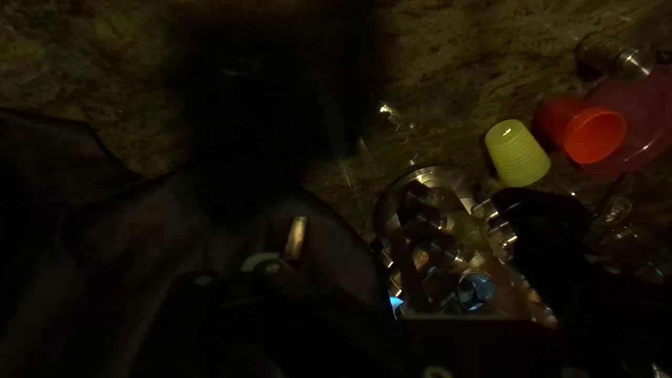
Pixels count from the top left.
(1) how long is the yellow cup at (517, 154)
Use inches.
Solution: 4.1 in
(2) In this picture, how far from the camera is the yellow cup at (517, 154) in inches?
Solution: 22.2 in
